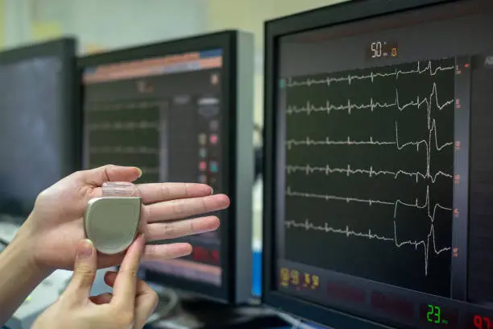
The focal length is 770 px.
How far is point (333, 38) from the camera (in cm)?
75.6
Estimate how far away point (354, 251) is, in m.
0.75
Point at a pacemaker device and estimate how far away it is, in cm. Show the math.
Pixel: (113, 218)
Opposite edges: (102, 252), (125, 182)
Apparent size = √((125 − 102)² + (252 − 182)²) = 74 px
Actual size ≈ 6.5 cm
Depth = focal length × actual size / apparent size = 770 × 6.5 / 74 = 67.6 cm
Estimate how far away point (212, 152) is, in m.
0.88
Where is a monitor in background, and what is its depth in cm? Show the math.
Pixel: (182, 143)
Opposite edges: (153, 46), (233, 302)
Apparent size = √((233 − 153)² + (302 − 46)²) = 268 px
Actual size ≈ 31.0 cm
Depth = focal length × actual size / apparent size = 770 × 31.0 / 268 = 89.1 cm
